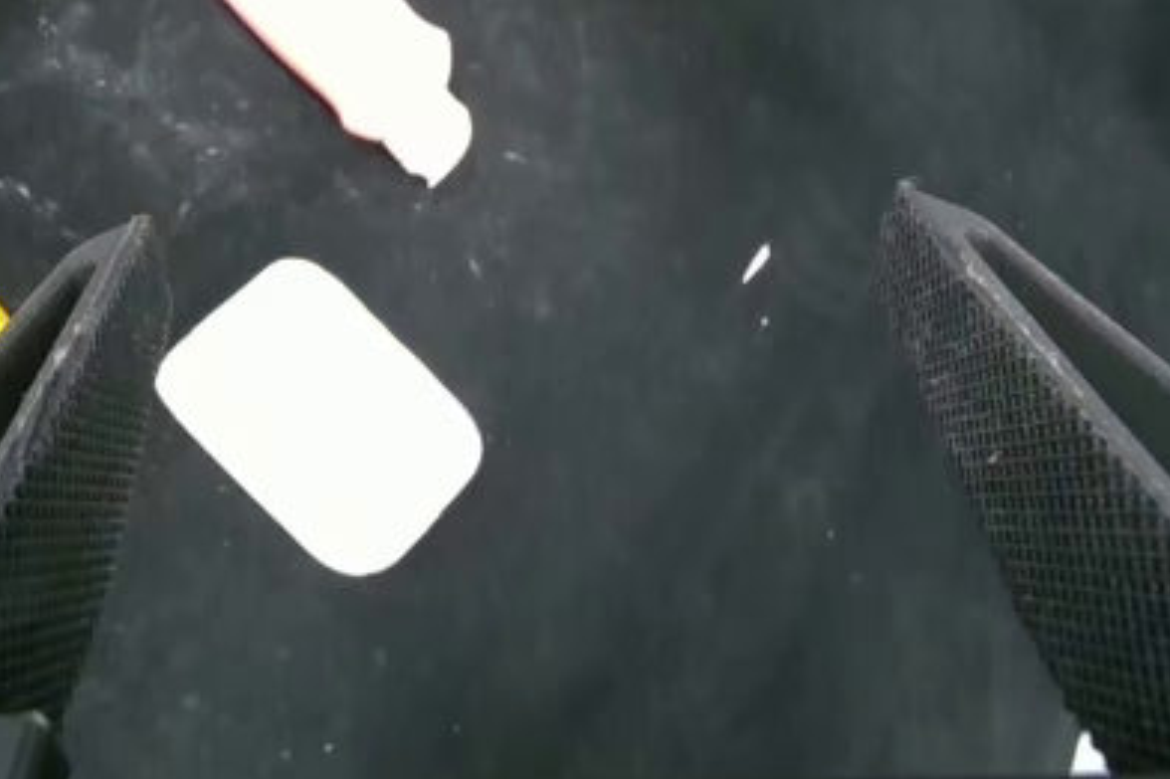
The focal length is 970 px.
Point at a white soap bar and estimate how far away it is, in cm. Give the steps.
Pixel: (299, 392)
Endpoints: (218, 312), (431, 525)
Size in pixels = √((431 - 218)² + (525 - 312)²) = 301 px
Real size ≈ 8.8 cm
Depth = focal length · real size / size in pixels = 970 · 8.8 / 301 = 28.4 cm
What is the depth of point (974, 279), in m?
0.099
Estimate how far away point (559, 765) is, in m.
0.276
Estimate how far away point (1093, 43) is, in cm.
52.1
